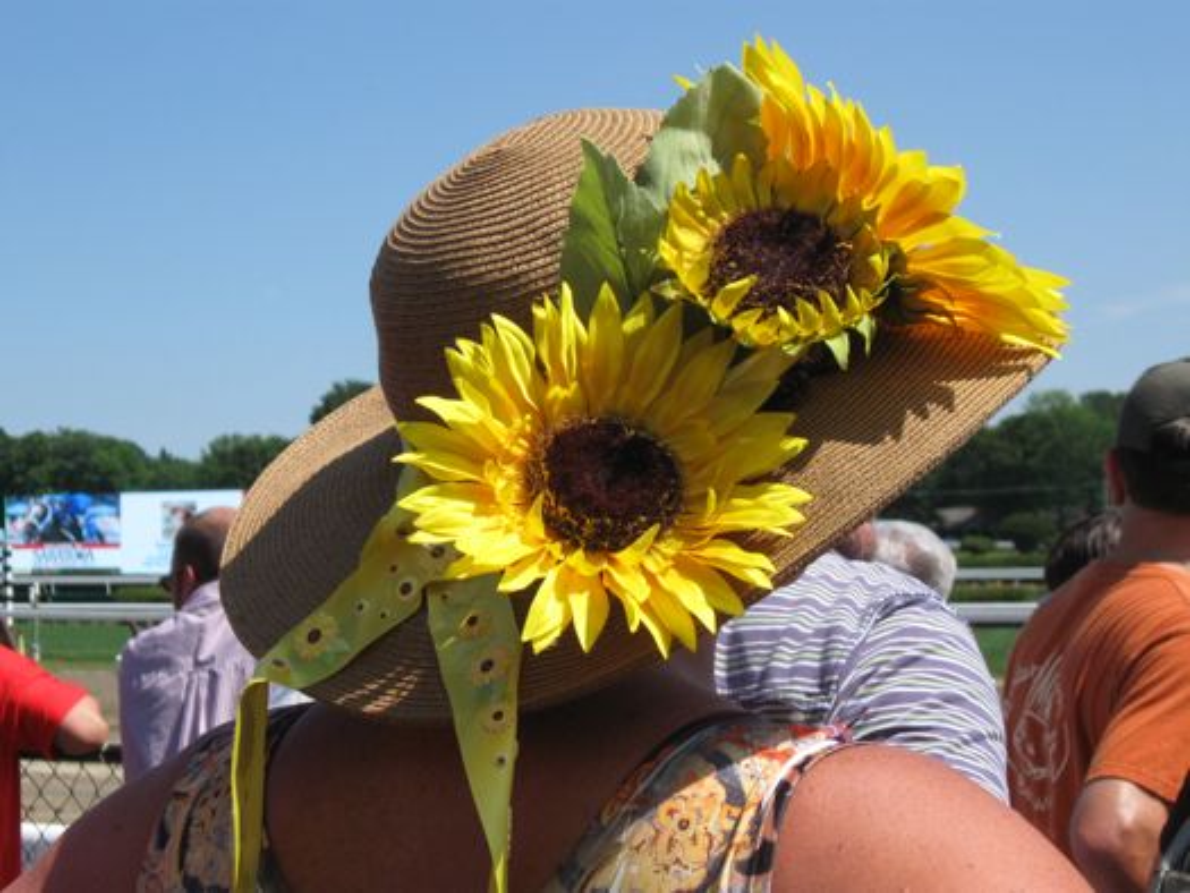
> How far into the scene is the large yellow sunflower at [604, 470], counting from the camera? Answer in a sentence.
Seen from the camera, the large yellow sunflower at [604, 470] lies at a depth of 100.4 centimeters.
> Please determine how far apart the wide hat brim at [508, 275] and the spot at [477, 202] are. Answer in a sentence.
The real-world distance between the wide hat brim at [508, 275] and the spot at [477, 202] is approximately 4.4 centimeters.
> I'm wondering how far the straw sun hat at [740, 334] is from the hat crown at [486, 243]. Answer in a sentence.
The distance separating the hat crown at [486, 243] and the straw sun hat at [740, 334] is roughly 12.4 centimeters.
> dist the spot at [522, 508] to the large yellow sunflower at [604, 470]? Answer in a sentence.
A straight line from the spot at [522, 508] to the large yellow sunflower at [604, 470] would be 4.0 centimeters long.
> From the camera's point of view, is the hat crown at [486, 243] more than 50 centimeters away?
Yes.
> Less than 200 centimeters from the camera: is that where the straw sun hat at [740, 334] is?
Yes.
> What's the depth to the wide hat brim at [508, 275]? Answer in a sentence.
From where the picture was taken, the wide hat brim at [508, 275] is about 103.0 centimeters away.
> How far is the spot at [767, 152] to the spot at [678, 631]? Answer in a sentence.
The spot at [767, 152] and the spot at [678, 631] are 24.6 centimeters apart.
